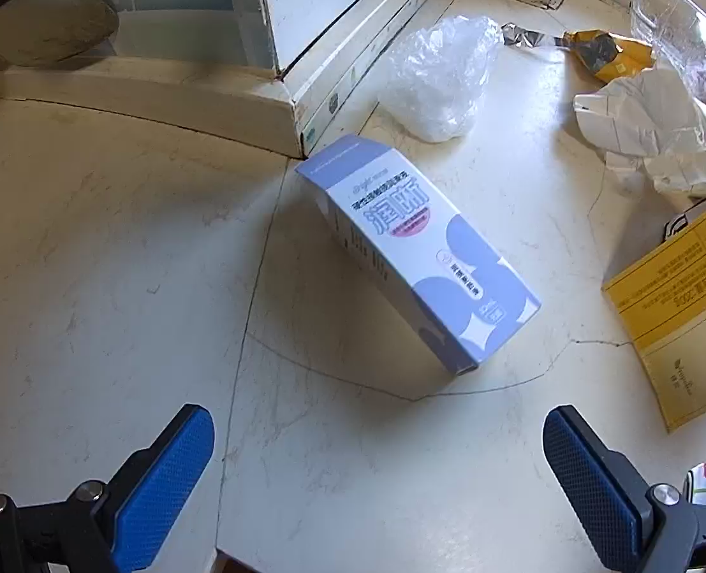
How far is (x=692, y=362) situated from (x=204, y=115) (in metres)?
0.277

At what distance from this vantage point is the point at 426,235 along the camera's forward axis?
139mm

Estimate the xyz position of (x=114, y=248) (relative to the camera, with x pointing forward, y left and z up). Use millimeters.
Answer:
(179, 125, 21)

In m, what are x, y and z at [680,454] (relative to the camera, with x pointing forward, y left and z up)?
(0.139, -0.171, -0.087)

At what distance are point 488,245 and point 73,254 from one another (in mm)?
209

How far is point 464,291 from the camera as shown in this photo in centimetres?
13.2

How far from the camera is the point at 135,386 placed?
0.157 metres

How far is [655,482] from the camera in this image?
135 millimetres

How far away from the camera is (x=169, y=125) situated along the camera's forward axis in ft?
0.664

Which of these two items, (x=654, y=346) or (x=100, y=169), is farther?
(x=100, y=169)

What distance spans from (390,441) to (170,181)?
16.8 cm

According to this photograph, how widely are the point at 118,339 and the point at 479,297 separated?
16.1 cm

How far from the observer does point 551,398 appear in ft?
0.501

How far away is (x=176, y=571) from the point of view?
13.0 cm

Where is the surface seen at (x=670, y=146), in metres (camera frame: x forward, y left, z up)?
(0.149, -0.167, 0.077)

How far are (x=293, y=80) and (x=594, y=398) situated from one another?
200 millimetres

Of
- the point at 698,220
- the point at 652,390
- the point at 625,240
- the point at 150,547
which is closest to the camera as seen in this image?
the point at 150,547

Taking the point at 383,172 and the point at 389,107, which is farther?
the point at 389,107

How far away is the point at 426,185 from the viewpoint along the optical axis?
146mm

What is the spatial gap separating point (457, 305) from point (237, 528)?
0.416ft

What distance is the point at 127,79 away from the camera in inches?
6.78

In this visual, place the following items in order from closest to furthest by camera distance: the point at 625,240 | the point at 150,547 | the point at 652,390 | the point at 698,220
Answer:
the point at 150,547, the point at 698,220, the point at 652,390, the point at 625,240

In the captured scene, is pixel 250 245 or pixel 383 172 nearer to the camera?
pixel 383 172
